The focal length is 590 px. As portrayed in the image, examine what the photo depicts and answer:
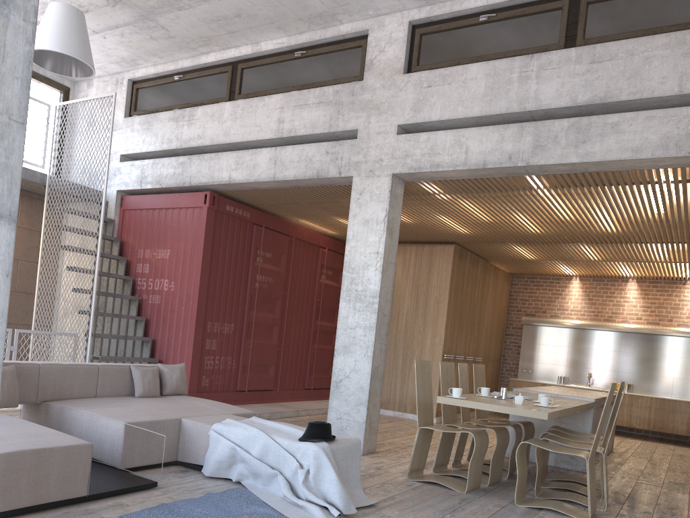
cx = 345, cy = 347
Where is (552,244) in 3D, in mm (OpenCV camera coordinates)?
(3500, -1743, 9947)

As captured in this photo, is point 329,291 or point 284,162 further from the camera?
point 329,291

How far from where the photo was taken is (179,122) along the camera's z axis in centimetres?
860

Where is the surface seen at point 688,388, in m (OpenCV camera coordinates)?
(6.75, 0.79, 11.62)

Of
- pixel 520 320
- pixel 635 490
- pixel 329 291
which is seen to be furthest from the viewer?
pixel 520 320

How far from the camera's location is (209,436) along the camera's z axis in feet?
16.9

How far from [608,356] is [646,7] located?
8060 millimetres

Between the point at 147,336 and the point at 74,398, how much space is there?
331cm

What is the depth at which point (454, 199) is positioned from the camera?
7728 millimetres

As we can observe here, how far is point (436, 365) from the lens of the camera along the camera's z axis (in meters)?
10.5

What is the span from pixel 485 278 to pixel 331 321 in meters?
3.36

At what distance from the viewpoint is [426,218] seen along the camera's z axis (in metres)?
8.94

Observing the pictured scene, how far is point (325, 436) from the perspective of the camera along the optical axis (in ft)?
15.6

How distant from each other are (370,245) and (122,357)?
12.4 ft

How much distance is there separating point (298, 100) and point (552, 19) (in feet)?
10.2

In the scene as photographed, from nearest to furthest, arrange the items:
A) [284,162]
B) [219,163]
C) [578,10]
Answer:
[578,10] → [284,162] → [219,163]

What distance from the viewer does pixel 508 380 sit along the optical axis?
13.9 meters

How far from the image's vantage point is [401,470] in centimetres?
625

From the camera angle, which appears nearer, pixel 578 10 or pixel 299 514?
pixel 299 514

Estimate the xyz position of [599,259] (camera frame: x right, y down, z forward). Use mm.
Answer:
(4624, -1612, 10741)

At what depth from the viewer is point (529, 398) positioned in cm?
628

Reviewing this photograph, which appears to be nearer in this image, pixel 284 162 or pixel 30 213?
pixel 284 162

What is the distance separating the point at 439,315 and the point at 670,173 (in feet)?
16.1
